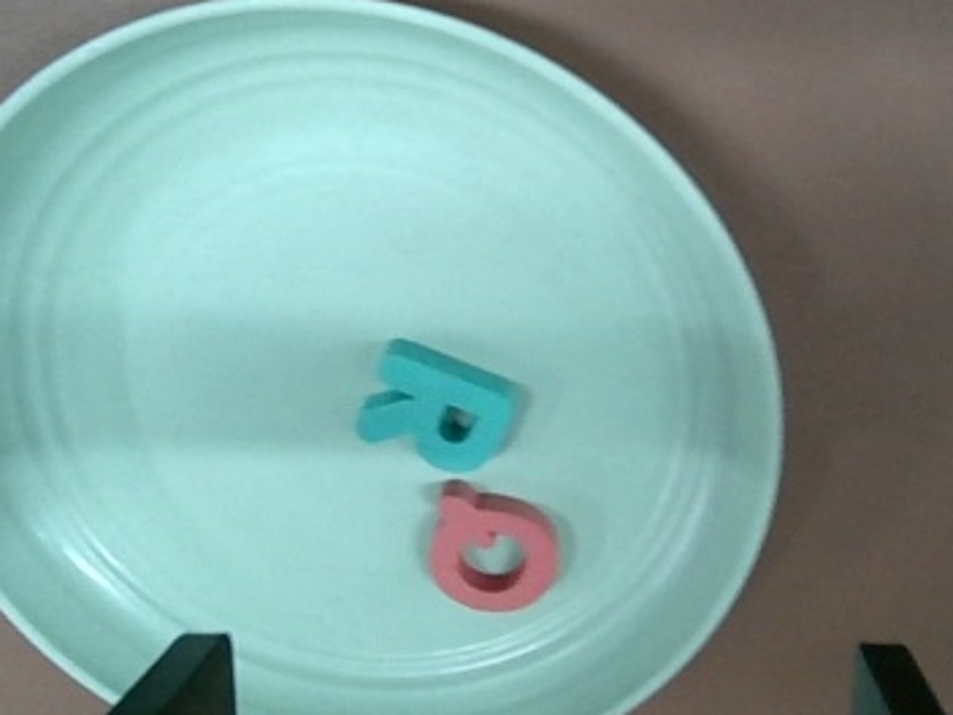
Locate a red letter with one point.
(491, 548)
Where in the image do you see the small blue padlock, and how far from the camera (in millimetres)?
I can't spot any small blue padlock.
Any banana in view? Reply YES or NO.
NO
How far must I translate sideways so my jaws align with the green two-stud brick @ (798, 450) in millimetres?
The camera can't see the green two-stud brick from here.
